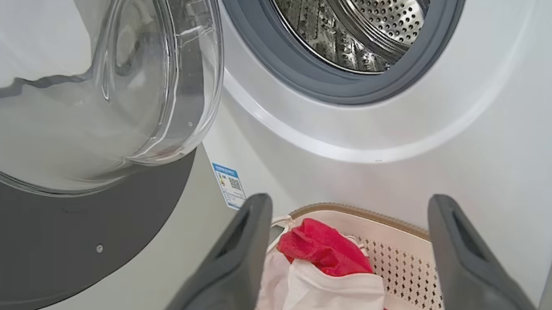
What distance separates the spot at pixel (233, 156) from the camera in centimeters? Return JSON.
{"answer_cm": 71.4}
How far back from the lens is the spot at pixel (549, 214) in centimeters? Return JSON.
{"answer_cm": 38.5}
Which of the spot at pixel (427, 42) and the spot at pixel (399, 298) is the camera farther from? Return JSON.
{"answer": "spot at pixel (399, 298)"}
